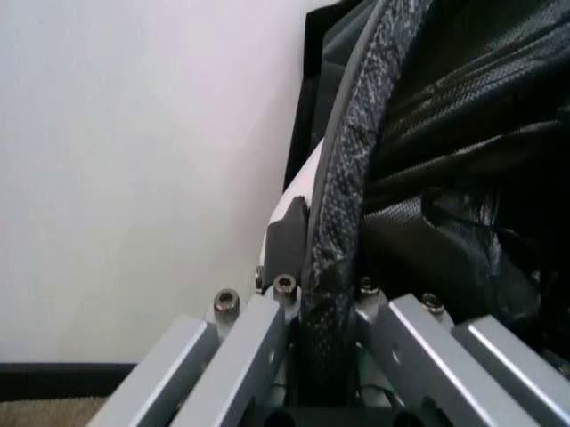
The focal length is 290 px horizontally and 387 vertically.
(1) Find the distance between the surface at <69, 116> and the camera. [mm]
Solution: Somewhere near 324 mm.
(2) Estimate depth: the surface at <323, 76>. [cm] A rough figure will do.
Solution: It's 32 cm away.
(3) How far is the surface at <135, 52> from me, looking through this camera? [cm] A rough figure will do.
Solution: Close to 32 cm.
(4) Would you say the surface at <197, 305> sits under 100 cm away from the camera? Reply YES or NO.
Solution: YES.
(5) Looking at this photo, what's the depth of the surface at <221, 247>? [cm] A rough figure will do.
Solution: About 42 cm.
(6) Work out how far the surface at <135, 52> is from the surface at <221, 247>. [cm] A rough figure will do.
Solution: Just about 21 cm.
